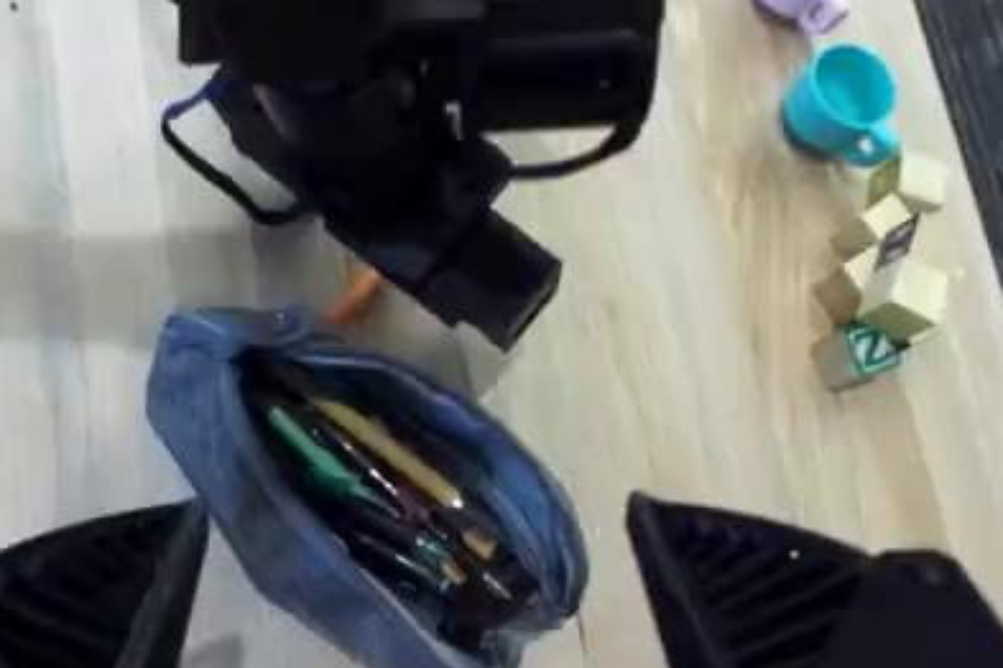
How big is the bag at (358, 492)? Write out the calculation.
Physical size ≈ 22.6 cm
Endpoints: (156, 351), (553, 628)
Apparent size = √((553 − 156)² + (628 − 351)²) = 484 px
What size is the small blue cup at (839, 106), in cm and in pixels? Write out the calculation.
Physical size ≈ 6.4 cm
Endpoints: (839, 47), (839, 156)
Apparent size = 156 − 47 = 109 px
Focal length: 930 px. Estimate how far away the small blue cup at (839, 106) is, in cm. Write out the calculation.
Depth = focal length × physical size / apparent size = 930 × 6.4 / 109 = 54.6 cm
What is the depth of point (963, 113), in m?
1.74
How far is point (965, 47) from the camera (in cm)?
178.0
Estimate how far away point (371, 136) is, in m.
0.31
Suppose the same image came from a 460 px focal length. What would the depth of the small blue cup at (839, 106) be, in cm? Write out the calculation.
Depth = focal length × physical size / apparent size = 460 × 6.4 / 109 = 27.0 cm
